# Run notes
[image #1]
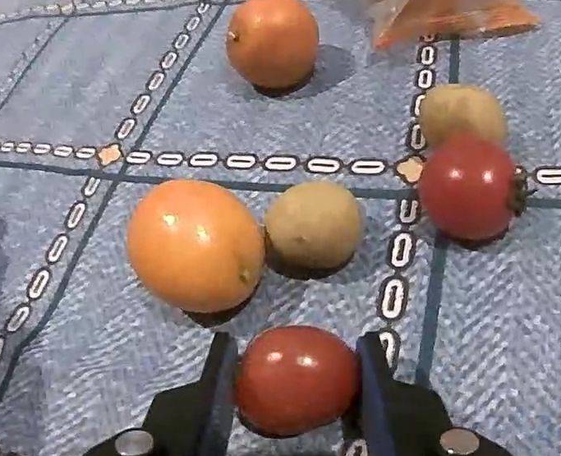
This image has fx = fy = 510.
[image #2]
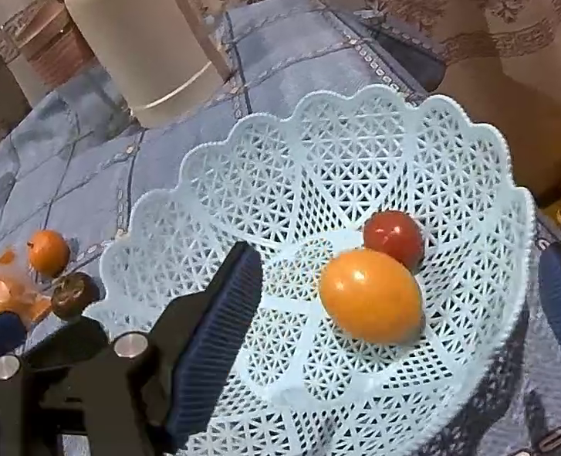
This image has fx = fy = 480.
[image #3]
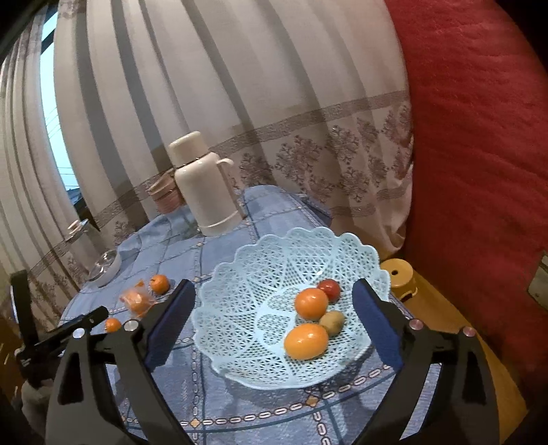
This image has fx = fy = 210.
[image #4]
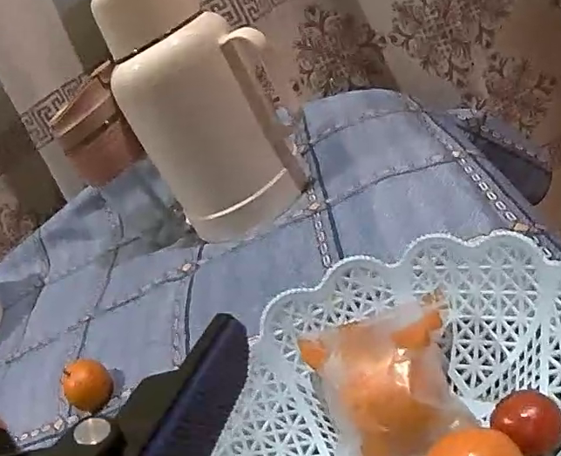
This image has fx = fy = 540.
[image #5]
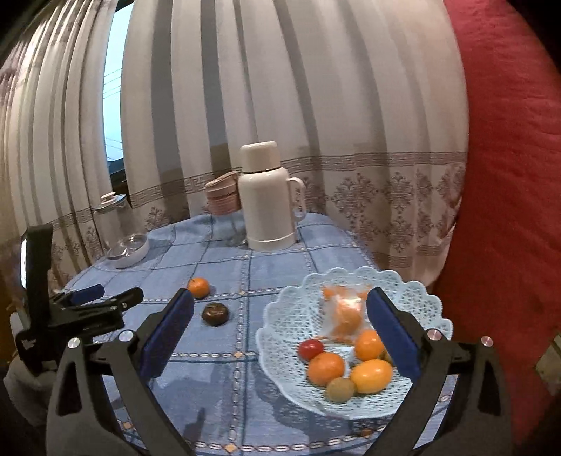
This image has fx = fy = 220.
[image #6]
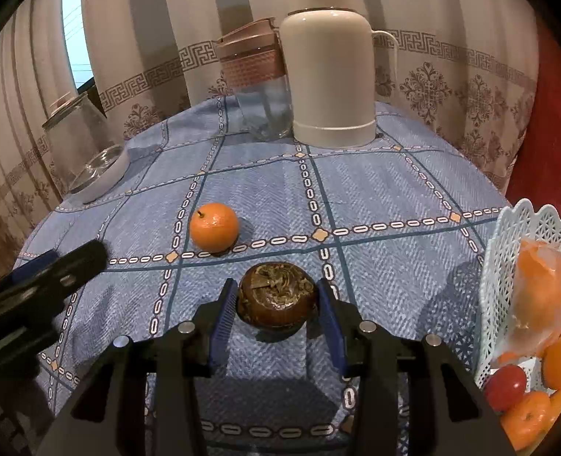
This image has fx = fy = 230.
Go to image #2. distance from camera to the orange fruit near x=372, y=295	186mm
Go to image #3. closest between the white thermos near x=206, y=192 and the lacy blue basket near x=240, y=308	The lacy blue basket
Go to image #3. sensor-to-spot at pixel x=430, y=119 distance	632mm
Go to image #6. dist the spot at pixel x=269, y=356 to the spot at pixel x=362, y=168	196mm
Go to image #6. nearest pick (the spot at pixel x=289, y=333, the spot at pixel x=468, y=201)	The spot at pixel x=289, y=333
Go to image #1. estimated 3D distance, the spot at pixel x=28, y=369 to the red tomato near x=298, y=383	100mm
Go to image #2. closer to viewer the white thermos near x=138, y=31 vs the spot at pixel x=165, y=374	The spot at pixel x=165, y=374
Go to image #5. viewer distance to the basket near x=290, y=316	262mm
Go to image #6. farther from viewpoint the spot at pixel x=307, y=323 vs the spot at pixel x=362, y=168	The spot at pixel x=362, y=168
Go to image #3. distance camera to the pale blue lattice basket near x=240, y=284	284mm
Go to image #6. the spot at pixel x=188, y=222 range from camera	203mm
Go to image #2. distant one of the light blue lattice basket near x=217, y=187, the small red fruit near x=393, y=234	The light blue lattice basket
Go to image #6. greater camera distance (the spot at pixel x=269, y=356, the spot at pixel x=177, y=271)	The spot at pixel x=177, y=271
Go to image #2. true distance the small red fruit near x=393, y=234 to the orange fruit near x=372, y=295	42mm
